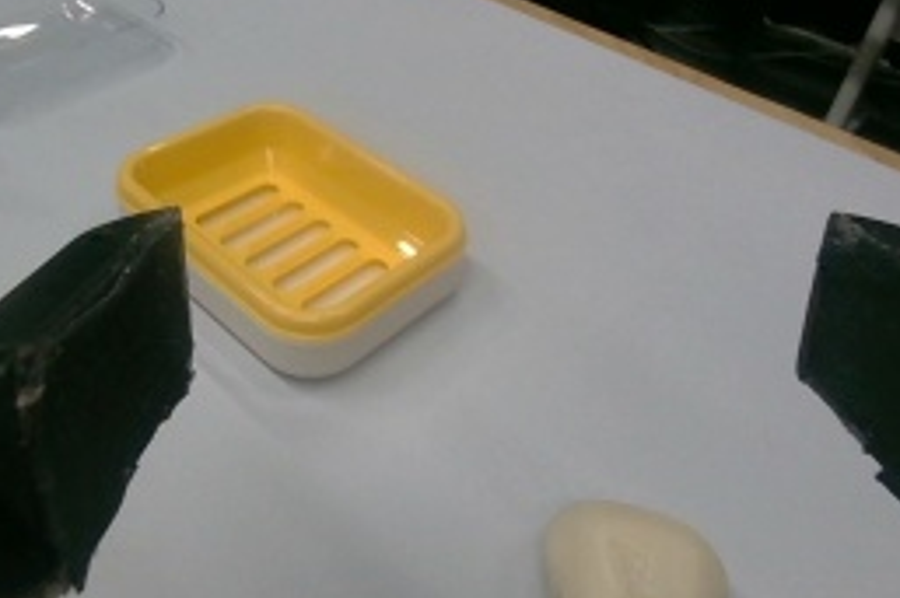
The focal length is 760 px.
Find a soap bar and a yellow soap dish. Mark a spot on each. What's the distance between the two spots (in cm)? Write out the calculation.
Soap bar: at (635, 568), depth ~ 20.0 cm
Yellow soap dish: at (323, 243), depth ~ 32.2 cm
Difference across the image ~ 12.7 cm
Depth difference = 32.2 - 20.0 = 12.2 cm
Total distance = sqrt(difference across the image**2 + depth difference**2) = sqrt(12.7**2 + 12.2**2) = 17.6 cm
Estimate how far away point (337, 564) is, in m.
0.227
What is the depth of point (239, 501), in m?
0.240
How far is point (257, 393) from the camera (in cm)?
27.3
